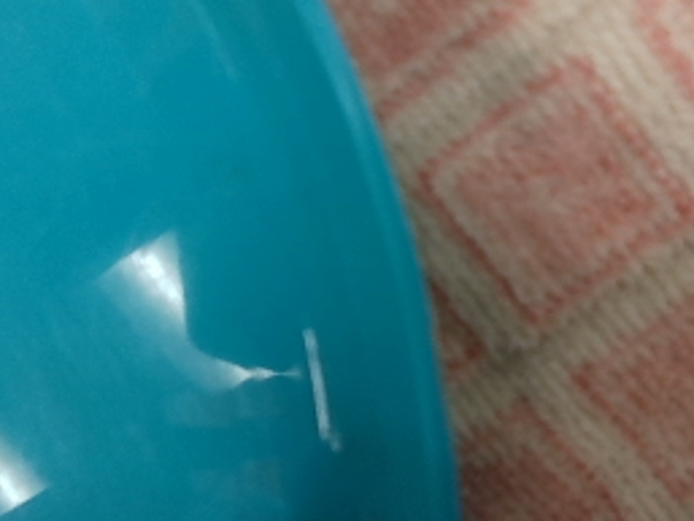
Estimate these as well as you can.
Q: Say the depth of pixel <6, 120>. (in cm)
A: 7.9 cm
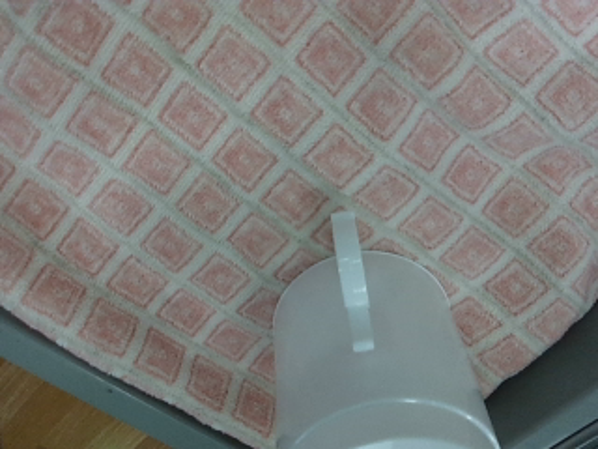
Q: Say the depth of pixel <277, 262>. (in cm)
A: 21.3 cm
